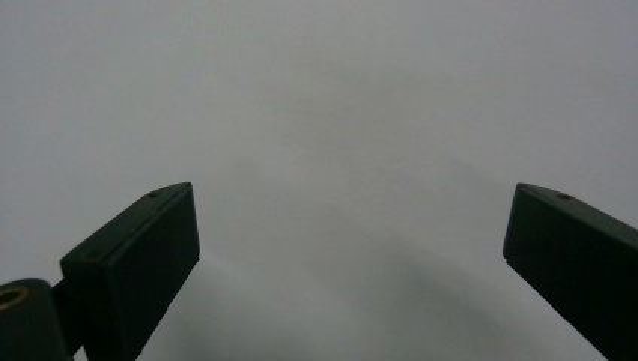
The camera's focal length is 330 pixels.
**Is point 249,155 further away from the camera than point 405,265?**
yes

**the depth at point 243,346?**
Somewhere near 12.5 centimetres.

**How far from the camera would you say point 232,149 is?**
Point 232,149 sits about 15.9 centimetres away.

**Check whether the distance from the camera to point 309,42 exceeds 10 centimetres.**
yes

